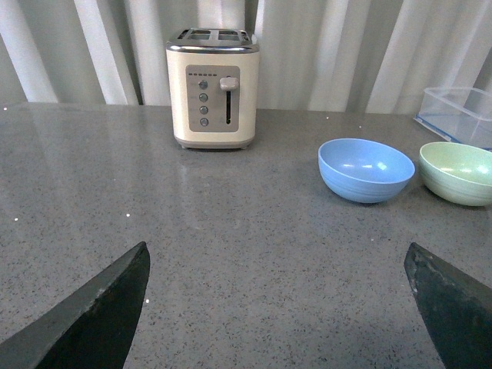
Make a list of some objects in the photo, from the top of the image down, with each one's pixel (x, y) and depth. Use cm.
cream toaster: [213, 73], 47.7 cm
clear plastic container: [463, 115], 62.0 cm
blue bowl: [357, 170], 49.0 cm
light green bowl: [460, 174], 49.1 cm

